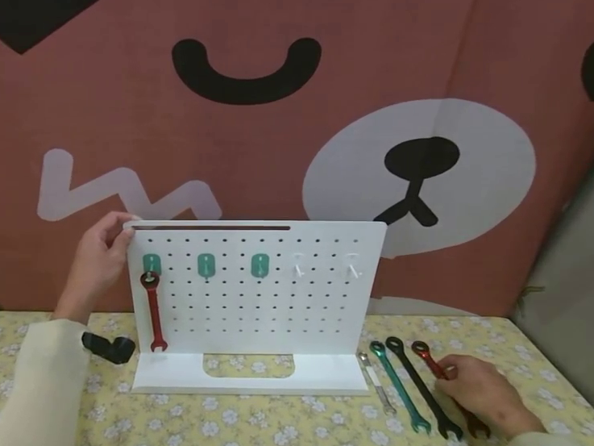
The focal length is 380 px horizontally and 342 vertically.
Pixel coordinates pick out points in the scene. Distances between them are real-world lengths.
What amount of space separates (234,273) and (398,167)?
0.297 metres

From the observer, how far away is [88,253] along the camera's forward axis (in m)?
0.419

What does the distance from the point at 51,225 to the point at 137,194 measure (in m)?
0.164

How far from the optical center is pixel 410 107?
1.835 feet

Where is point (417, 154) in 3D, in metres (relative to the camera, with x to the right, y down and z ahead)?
(0.168, -0.109, 0.599)

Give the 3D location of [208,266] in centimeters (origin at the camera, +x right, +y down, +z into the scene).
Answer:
(-12.7, 6.9, 53.6)

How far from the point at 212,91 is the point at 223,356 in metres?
0.458

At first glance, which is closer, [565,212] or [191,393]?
[191,393]

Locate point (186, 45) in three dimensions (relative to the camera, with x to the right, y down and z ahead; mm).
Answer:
(-135, -242, 459)

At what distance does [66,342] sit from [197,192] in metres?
0.300

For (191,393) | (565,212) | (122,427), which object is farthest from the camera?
(565,212)

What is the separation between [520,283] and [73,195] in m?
0.798

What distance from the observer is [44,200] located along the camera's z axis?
1.769 feet

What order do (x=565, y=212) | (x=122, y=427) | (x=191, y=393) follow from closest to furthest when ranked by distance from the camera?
(x=122, y=427)
(x=191, y=393)
(x=565, y=212)

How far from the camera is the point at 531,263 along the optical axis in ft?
2.520

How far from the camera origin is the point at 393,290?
771mm

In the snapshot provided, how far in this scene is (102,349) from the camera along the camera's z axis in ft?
1.232

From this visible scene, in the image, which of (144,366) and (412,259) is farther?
(412,259)

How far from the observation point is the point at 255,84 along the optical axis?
501 millimetres

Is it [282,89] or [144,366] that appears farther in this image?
[144,366]

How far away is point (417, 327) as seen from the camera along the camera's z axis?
0.749 m

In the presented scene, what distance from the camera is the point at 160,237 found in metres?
0.501

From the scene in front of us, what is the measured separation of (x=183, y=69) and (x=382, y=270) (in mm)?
517
